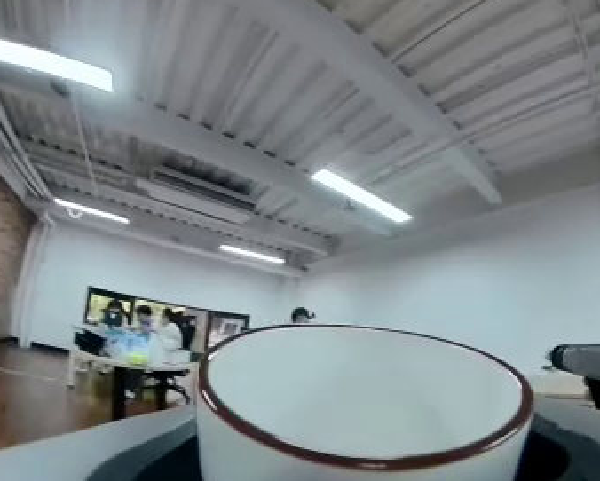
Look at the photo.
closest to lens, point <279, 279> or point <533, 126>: point <533, 126>
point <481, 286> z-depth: 2.52 m
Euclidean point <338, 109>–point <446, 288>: 2.37 m
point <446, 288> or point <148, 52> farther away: point <446, 288>
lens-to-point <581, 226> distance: 1.71 m
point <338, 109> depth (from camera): 2.20 m
